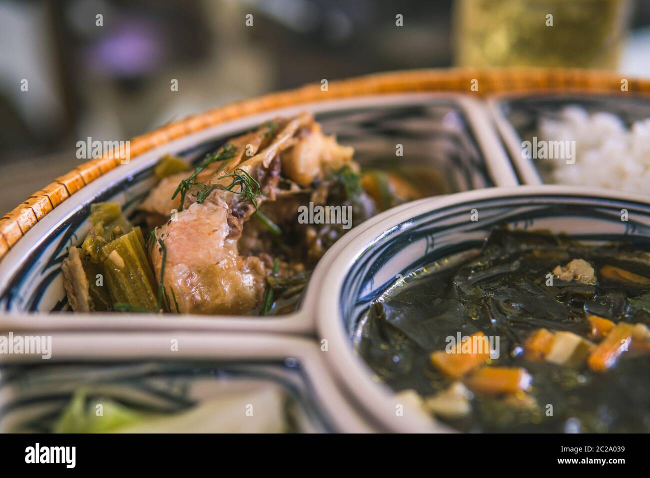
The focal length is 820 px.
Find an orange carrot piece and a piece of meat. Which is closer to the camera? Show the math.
Orange carrot piece: pixel (499, 380), depth: about 23.6 cm
Piece of meat: pixel (207, 263), depth: about 27.8 cm
Depths: 23.6 < 27.8
Closer to the camera: orange carrot piece
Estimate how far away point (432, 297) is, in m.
0.279
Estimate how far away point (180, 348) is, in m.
0.224
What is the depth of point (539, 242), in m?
0.299
